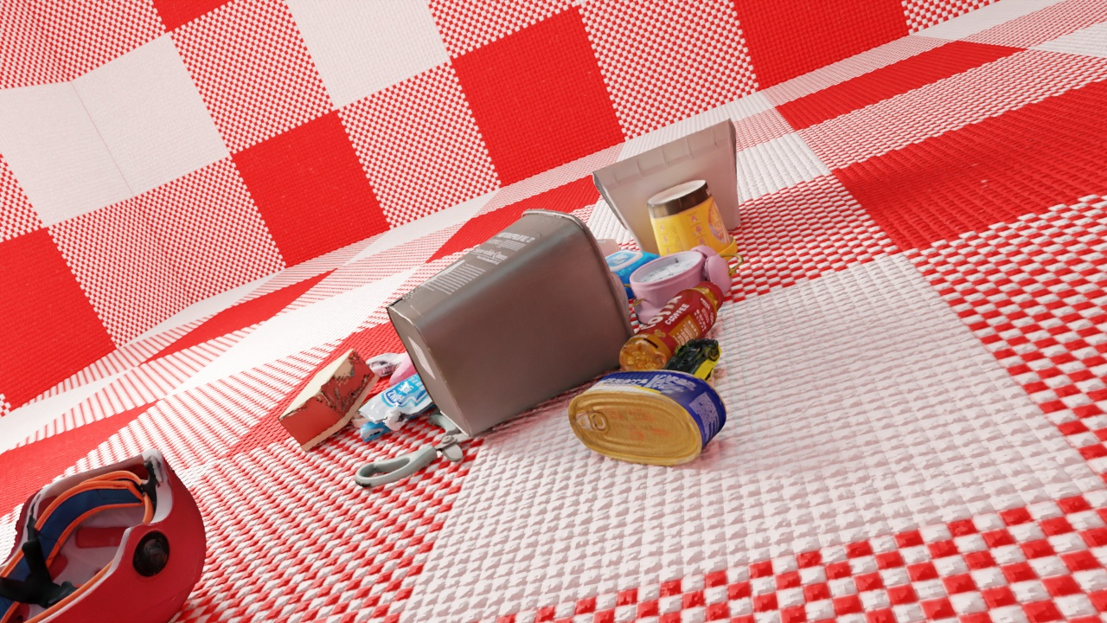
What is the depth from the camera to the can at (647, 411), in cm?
71.2
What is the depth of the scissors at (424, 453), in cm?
92.2
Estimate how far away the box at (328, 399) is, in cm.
114.2
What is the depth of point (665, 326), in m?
0.872
